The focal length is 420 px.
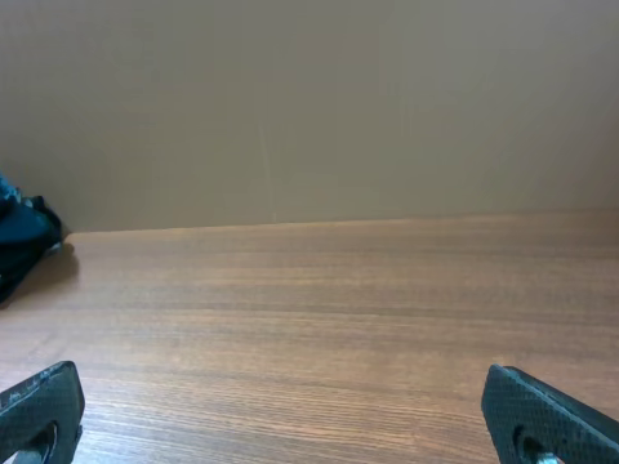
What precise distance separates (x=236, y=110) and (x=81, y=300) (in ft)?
1.093

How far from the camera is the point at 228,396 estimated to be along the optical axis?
353 mm

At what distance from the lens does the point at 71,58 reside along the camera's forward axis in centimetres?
60.4

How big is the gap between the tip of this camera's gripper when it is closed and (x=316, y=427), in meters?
0.246

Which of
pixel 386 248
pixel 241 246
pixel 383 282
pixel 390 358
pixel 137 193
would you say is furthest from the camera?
pixel 137 193

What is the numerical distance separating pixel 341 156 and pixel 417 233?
0.151m

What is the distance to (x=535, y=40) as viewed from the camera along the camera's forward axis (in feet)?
1.591

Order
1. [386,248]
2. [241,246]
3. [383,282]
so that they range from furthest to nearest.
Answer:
[241,246] > [386,248] > [383,282]

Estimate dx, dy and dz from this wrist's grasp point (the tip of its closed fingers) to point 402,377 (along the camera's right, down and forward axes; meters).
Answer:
(0.081, 0.085, 0.253)

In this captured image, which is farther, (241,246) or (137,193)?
(137,193)

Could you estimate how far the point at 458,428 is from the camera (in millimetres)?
298

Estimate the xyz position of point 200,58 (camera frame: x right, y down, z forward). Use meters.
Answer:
(-0.150, -0.239, 0.568)

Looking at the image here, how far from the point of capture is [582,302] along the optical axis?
0.402m

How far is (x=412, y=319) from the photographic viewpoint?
1.356ft

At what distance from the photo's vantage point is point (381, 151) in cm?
58.1

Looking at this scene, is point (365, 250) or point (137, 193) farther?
point (137, 193)

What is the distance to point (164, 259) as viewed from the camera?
2.000 ft

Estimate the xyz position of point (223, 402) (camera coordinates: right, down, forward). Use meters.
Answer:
(-0.072, 0.143, 0.347)

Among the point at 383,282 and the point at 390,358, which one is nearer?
the point at 390,358

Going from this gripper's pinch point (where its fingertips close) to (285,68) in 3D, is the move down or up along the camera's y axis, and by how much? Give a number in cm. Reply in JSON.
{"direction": "up", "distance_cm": 25.2}

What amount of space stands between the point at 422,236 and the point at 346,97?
0.210m

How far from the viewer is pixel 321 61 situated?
0.540 metres

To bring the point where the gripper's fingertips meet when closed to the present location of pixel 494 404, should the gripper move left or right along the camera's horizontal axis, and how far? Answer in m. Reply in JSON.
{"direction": "right", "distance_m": 0.045}

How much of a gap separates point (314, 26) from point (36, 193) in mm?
582

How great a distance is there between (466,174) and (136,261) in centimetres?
49.0

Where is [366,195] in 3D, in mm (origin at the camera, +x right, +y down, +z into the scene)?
(83, -54, 616)
